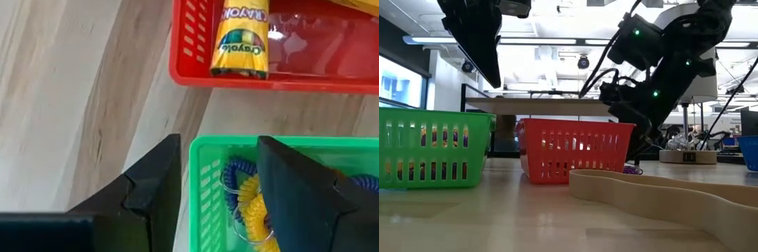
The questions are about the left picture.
(1) What is the red basket located at (x=187, y=11)'s position relative to the fingertips, in the tool frame?
Solution: 1.1cm left / 4.2cm up / 9.2cm forward.
